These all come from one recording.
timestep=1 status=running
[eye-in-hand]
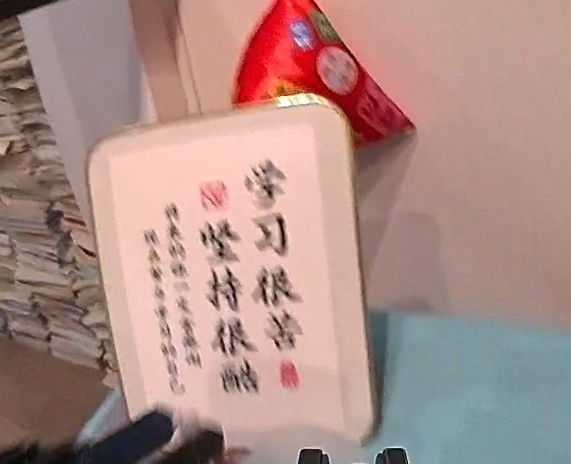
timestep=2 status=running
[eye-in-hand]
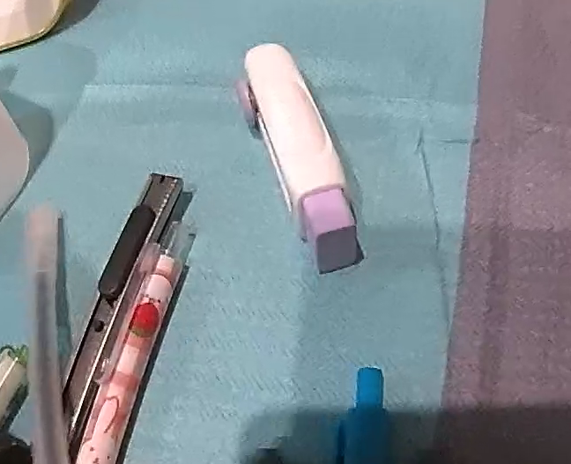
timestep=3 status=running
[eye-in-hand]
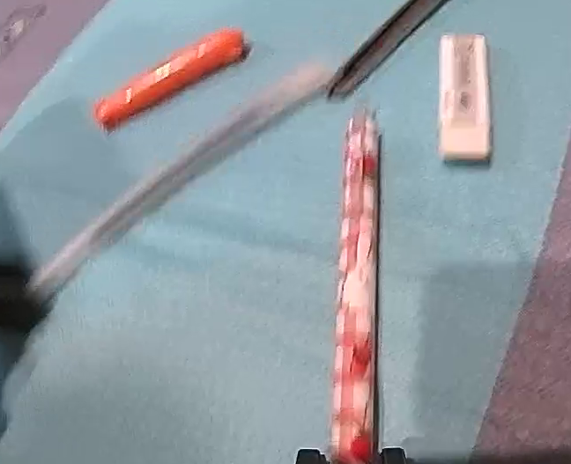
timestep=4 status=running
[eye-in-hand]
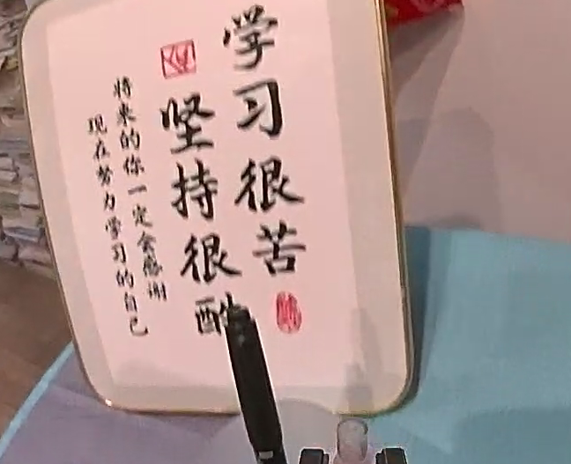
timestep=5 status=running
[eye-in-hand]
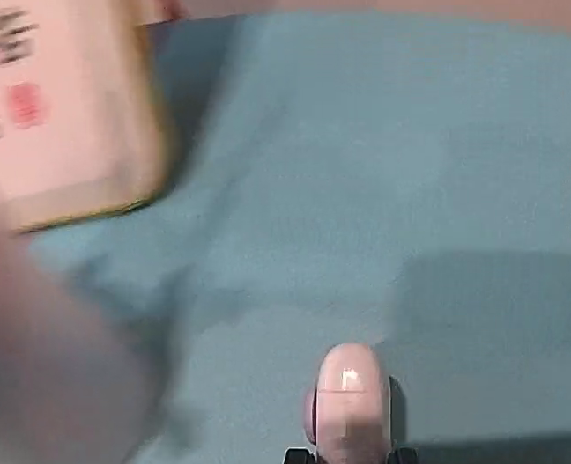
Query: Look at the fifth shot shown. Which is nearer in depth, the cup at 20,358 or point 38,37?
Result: the cup at 20,358
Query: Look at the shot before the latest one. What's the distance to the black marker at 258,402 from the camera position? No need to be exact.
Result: 160 mm
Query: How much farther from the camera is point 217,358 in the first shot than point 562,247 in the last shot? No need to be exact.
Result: 201 mm
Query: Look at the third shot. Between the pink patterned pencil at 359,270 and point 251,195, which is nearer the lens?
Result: the pink patterned pencil at 359,270
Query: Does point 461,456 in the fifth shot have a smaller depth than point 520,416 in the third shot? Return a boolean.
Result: false
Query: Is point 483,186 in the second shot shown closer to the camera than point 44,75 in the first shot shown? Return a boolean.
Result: true
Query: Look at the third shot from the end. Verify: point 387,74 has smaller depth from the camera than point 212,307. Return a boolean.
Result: false
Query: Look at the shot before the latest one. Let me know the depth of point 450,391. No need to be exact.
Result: 262 mm
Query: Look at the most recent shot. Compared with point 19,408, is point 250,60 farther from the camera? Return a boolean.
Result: true
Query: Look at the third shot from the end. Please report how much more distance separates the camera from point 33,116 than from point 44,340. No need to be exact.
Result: 74 mm
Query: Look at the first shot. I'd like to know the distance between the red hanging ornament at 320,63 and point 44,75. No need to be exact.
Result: 454 mm
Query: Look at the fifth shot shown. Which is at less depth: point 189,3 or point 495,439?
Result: point 495,439
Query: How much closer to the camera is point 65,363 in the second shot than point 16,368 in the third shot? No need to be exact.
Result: 24 mm
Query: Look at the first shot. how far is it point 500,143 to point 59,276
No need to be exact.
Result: 990 mm
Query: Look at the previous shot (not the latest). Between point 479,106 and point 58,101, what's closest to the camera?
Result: point 58,101
